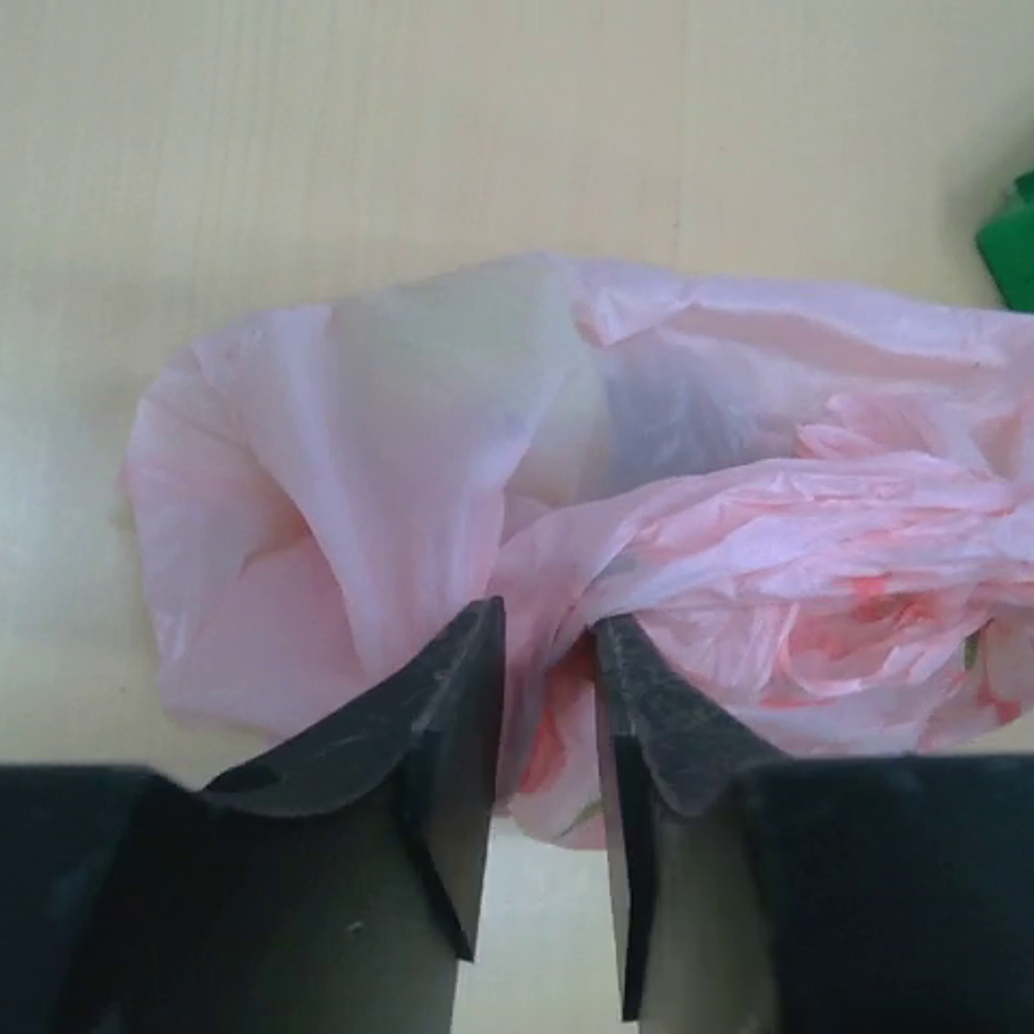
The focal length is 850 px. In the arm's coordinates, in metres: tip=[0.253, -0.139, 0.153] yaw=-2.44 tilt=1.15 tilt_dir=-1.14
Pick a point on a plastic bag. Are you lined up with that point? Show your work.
Plastic bag: pixel (834, 490)
Where the gripper would land if lowered vertically: (540, 621)
Error right in the image ≈ 0.061 m
Error up in the image ≈ 0.029 m
Image right, in the arm's axes = (cos(yaw), sin(yaw)) = (cos(-2.44), sin(-2.44)) = (-0.764, -0.645)
Image up, in the arm's axes = (-sin(yaw), cos(yaw)) = (0.645, -0.764)
Move = error right × image right + error up × image up = 0.061 × (-0.764, -0.645) + 0.029 × (0.645, -0.764) = (-0.028, -0.062) m
New position = tip + move = (0.253, -0.139) + (-0.028, -0.062) = (0.225, -0.201) m
Length of the move = √((-0.028)² + (-0.062)²) = 0.068 m
Lined up (within 0.02 m)? 0.068 ≥ 0.02, so no
